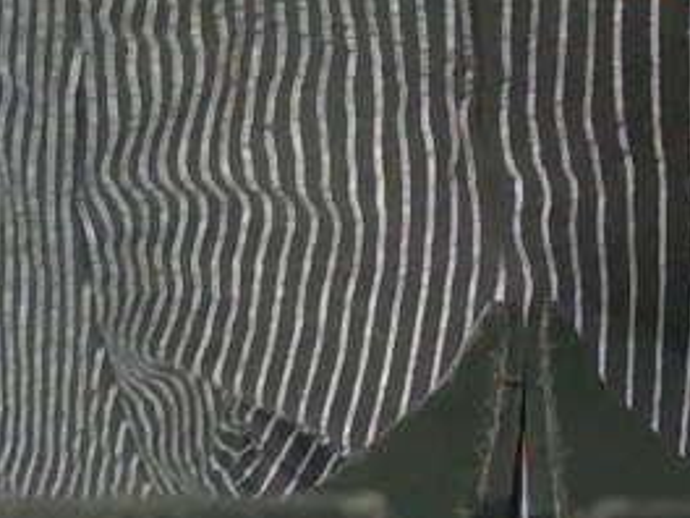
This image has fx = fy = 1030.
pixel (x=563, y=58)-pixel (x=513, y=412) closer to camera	pixel (x=513, y=412)
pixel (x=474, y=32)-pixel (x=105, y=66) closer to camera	pixel (x=474, y=32)
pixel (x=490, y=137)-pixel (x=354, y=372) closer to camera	pixel (x=490, y=137)
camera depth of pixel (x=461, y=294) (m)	0.169
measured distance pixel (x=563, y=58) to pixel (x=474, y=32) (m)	0.015
